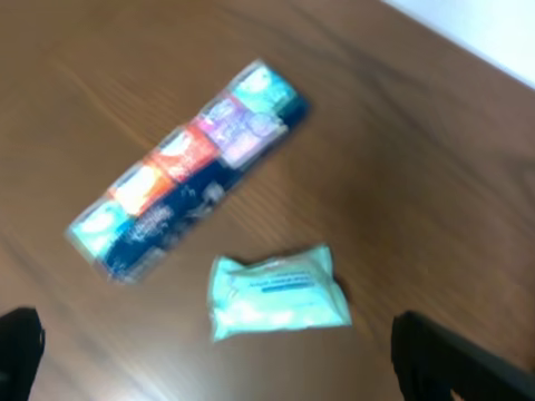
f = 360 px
What is the remaining forward travel for the fingers to reach the small pale turquoise packet located at (279, 294)? A rough figure will do. -> 20 centimetres forward.
Relative to the hand, does the small pale turquoise packet located at (279, 294) fall on the left or right? -> Easy: right.
